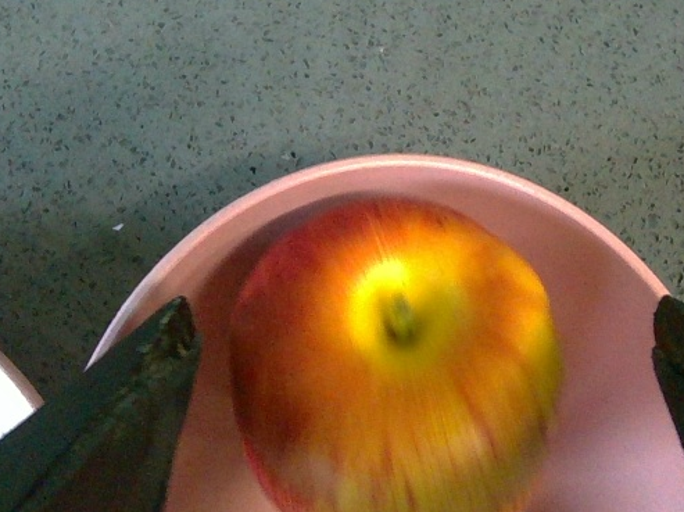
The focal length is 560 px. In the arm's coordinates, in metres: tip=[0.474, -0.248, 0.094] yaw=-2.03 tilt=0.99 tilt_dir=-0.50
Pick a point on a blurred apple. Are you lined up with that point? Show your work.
Blurred apple: pixel (393, 362)
Going straight down, the gripper lands at: (412, 304)
Gap right in the picture ≈ -0.004 m
Gap up in the picture ≈ -0.011 m
Picture right, in the arm's axes = (cos(yaw), sin(yaw)) = (cos(-2.03), sin(-2.03)) = (-0.443, -0.896)
Picture up, in the arm's axes = (-sin(yaw), cos(yaw)) = (0.896, -0.443)
Move = gap right × picture right + gap up × picture up = -0.004 × (-0.443, -0.896) + (-0.011) × (0.896, -0.443) = (-0.008, 0.008) m
Target = tip + move = (0.474, -0.248) + (-0.008, 0.008) = (0.466, -0.240) m
Distance to move = √((-0.008)² + 0.008²) = 0.011 m
Lined up (within 0.02 m)? 0.011 < 0.02, so yes
